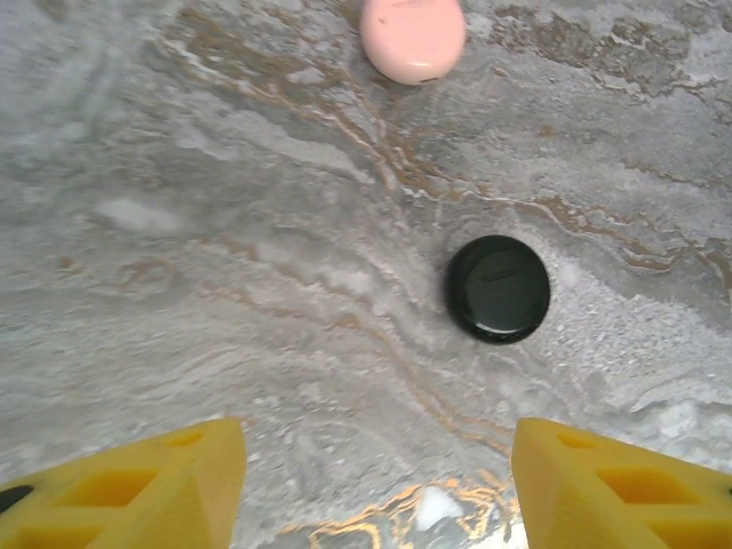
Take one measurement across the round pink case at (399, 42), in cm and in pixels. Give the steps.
Actual size ≈ 4.6 cm
Opposite edges: (363, 42), (464, 42)
Size in pixels = 464 - 363 = 101 px
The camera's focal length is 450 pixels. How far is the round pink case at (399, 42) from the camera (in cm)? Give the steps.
Depth = focal length · actual size / size in pixels = 450 · 4.6 / 101 = 20.5 cm
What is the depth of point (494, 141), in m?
0.22
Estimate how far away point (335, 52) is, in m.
0.21
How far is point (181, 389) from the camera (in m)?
0.18
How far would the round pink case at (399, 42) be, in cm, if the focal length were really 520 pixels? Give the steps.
Depth = focal length · actual size / size in pixels = 520 · 4.6 / 101 = 23.7 cm
